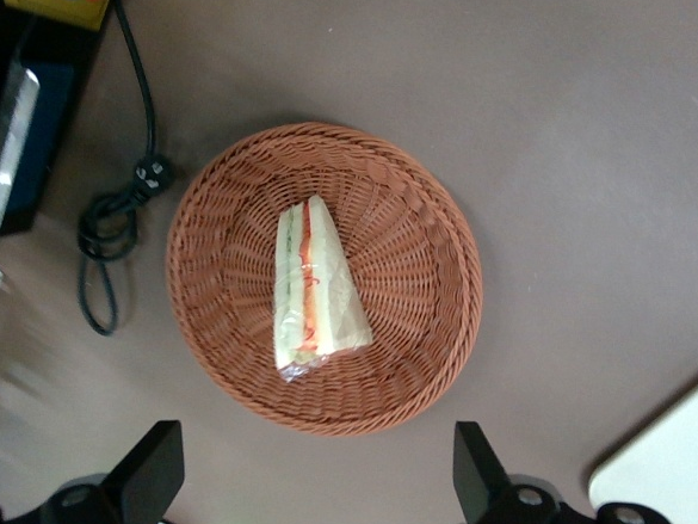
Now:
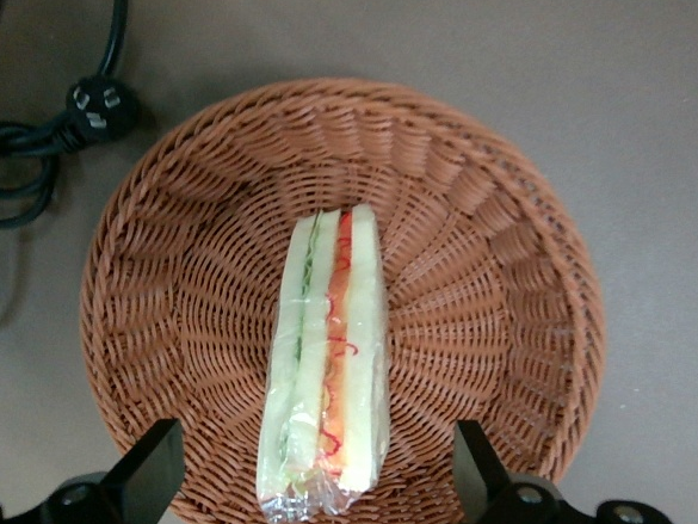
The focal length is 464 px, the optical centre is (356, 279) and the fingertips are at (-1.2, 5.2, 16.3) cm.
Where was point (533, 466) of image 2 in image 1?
[456, 338]
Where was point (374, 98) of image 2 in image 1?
[298, 134]
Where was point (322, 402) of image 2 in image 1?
[303, 312]
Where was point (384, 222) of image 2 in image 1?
[333, 202]
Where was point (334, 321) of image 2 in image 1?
[304, 268]
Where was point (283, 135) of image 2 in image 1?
[257, 165]
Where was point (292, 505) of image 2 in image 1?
[299, 370]
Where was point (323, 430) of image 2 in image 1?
[306, 327]
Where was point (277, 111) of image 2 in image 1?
[248, 154]
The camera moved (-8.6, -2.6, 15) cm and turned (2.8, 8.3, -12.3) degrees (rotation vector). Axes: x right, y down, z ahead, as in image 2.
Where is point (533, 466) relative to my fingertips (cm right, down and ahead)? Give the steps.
Match in image 1: (456, 338)
Lens distortion: small
Corrected for the turn = (456, 338) rotated by (-2.8, -8.3, 12.3) degrees = (371, 372)
Parallax in x = 371 - 533 = -162 px
Pixels from centre = 371 - 356 = 15 px
Depth = (focal length * move right - pixels from centre * move ahead) / parallax = (464 * (-8.6) - 15 * 15) / (-162) = (-3990.4 - 225) / (-162) = -4215.4 / (-162) = 26.0 cm
Right of the camera = (x - centre x) * depth / focal length = (533 - 356) * 26.0 / 464 = 9.9 cm
Down from the camera = (y - centre y) * depth / focal length = (466 - 279) * 26.0 / 464 = 10.5 cm
From the fingertips = (right, down, depth) - fingertips = (9.9, 10.5, 26.0) - (-1.2, 5.2, 16.3) = (11.1, 5.3, 9.7) cm
Is that point where the fingertips would close? no
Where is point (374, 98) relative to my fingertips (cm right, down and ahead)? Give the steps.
Match in image 1: (298, 134)
Lens distortion: small
Corrected for the turn = (298, 134) rotated by (-2.8, -8.3, 12.3) degrees = (260, 139)
Parallax in x = 260 - 374 = -114 px
Pixels from centre = 260 - 356 = -96 px
Depth = (focal length * move right - pixels from centre * move ahead) / parallax = (464 * (-8.6) - (-96) * 15) / (-114) = (-3990.4 - (-1440)) / (-114) = -2550.4 / (-114) = 22.4 cm
Right of the camera = (x - centre x) * depth / focal length = (374 - 356) * 22.4 / 464 = 0.9 cm
Down from the camera = (y - centre y) * depth / focal length = (98 - 279) * 22.4 / 464 = -8.7 cm
From the fingertips = (right, down, depth) - fingertips = (0.9, -8.7, 22.4) - (-1.2, 5.2, 16.3) = (2.1, -13.9, 6.1) cm
Is that point where the fingertips would close? no
